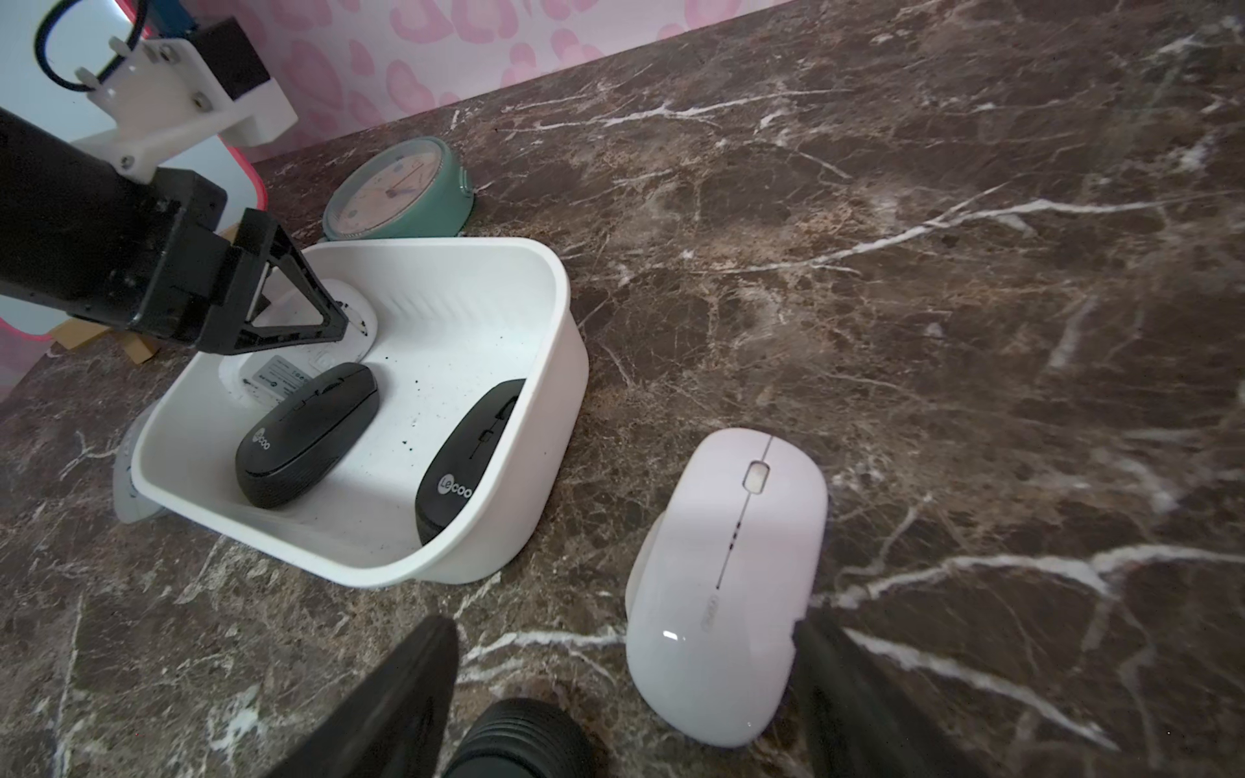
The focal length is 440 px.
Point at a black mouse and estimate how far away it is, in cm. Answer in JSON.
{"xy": [308, 430], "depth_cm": 26.3}
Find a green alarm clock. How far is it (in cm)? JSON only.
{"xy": [408, 196], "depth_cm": 35.9}
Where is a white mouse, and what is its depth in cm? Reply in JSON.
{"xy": [720, 585], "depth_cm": 15.3}
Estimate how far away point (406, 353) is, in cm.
31.3
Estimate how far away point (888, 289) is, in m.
0.226
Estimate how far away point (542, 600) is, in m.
0.201
